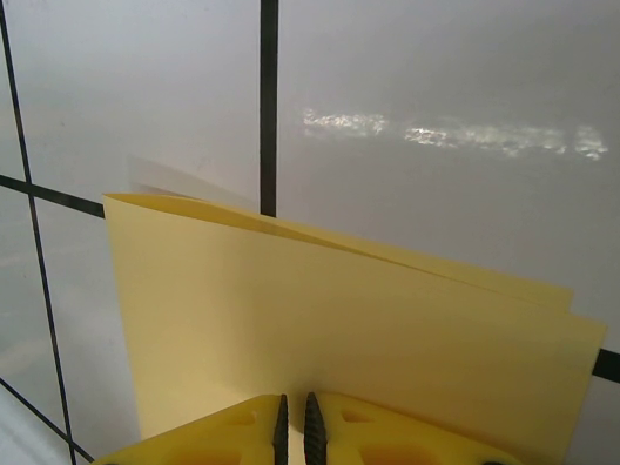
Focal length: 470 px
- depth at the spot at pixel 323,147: 0.077 metres
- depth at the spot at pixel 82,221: 0.129 metres
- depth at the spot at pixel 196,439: 0.069 metres
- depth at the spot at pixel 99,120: 0.113 metres
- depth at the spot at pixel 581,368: 0.062 metres
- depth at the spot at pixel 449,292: 0.070 metres
